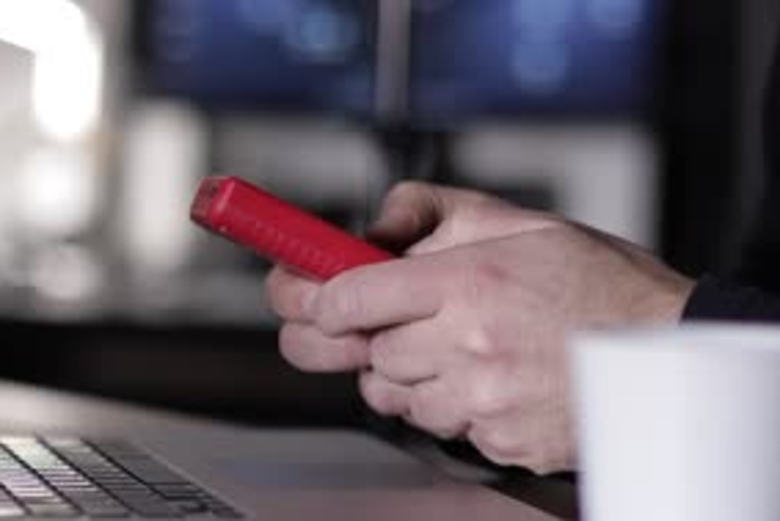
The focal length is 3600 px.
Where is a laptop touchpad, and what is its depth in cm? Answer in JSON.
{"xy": [326, 461], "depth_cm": 140.6}
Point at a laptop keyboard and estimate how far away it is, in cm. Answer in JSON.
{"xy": [48, 478], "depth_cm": 128.5}
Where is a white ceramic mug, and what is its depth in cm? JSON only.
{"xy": [726, 483], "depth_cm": 98.2}
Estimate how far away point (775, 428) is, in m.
0.978
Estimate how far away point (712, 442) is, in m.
0.978
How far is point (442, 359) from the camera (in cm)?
138.8
